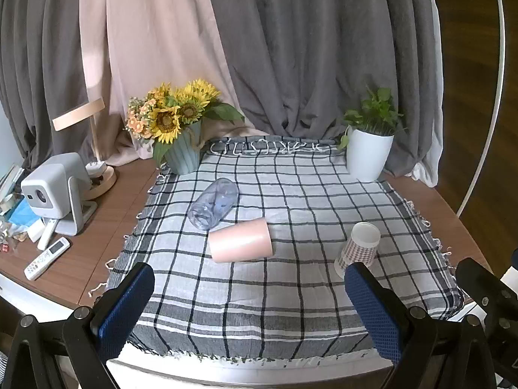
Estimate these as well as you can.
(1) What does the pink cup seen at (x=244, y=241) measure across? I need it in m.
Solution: The pink cup seen at (x=244, y=241): about 0.067 m.
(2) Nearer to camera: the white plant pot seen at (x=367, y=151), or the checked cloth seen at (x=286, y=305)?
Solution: The nearer one is the checked cloth.
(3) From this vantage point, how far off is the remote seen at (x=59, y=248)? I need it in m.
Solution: Roughly 0.430 m from the viewpoint.
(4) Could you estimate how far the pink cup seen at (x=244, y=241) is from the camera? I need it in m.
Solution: It's 0.395 m away.
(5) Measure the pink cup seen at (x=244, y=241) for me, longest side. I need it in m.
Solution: Looks like 0.108 m.
